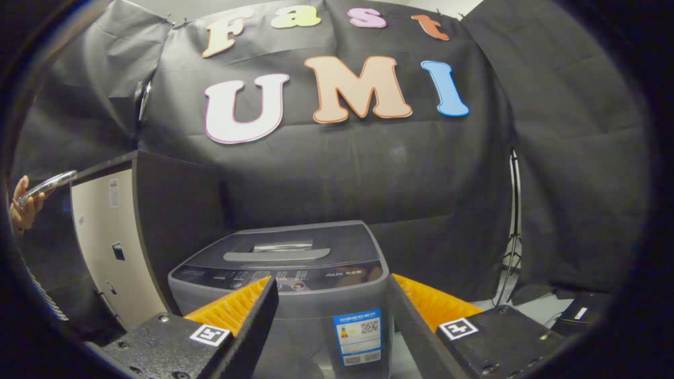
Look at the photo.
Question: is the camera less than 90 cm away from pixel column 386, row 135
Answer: yes

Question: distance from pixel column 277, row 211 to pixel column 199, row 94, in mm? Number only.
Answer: 431

